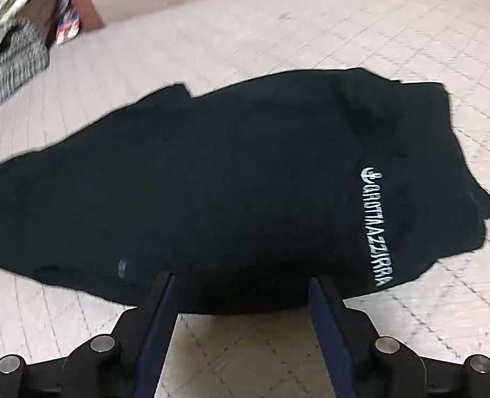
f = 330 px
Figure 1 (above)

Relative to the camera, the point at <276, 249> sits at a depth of one hundred eighty-four millimetres.
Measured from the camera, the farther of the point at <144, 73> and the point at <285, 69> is the point at <144, 73>.
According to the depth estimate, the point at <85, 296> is two hundred thirty-two millimetres from the camera.
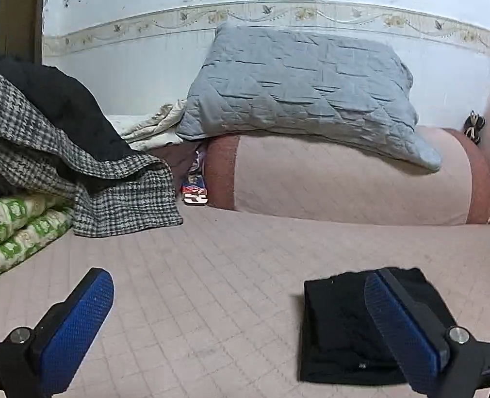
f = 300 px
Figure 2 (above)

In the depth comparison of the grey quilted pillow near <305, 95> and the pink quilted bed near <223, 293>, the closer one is the pink quilted bed.
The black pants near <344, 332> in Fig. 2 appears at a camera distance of two hundred ninety-two millimetres.
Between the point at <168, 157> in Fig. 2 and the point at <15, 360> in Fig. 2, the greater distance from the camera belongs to the point at <168, 157> in Fig. 2.
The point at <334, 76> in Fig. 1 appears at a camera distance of two hundred forty-six millimetres.
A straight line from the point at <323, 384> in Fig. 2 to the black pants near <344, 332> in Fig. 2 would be sixty-four millimetres long.
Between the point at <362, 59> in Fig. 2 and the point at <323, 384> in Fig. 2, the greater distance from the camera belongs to the point at <362, 59> in Fig. 2.
